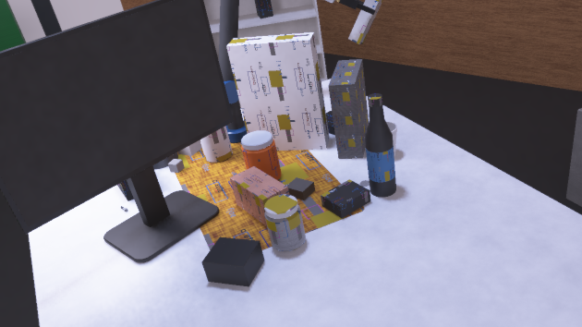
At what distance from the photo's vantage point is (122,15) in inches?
41.56

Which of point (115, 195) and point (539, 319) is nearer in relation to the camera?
point (539, 319)

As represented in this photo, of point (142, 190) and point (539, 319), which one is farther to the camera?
point (142, 190)

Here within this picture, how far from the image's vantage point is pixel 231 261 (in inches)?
39.71

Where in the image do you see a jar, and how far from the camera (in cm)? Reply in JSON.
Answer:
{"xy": [261, 152], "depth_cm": 126.7}

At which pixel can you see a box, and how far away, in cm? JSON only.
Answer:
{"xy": [234, 261], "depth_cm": 100.7}

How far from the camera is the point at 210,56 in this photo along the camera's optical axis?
1.22 meters

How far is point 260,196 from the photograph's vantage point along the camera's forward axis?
44.95 inches

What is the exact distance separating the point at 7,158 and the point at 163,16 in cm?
39.2

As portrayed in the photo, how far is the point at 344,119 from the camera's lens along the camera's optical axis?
4.295 ft

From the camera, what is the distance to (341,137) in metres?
1.34

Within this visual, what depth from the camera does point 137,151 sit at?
1148 millimetres

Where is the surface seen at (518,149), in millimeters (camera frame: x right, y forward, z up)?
(1120, 2587, 72)

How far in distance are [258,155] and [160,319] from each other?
17.35 inches

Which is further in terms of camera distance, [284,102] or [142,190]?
[284,102]

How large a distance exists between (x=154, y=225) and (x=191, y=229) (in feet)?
0.31

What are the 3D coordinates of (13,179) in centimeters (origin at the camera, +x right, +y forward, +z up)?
(-48.3, 99.0, -2.9)

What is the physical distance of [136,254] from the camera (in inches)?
45.27

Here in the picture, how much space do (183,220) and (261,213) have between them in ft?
0.63
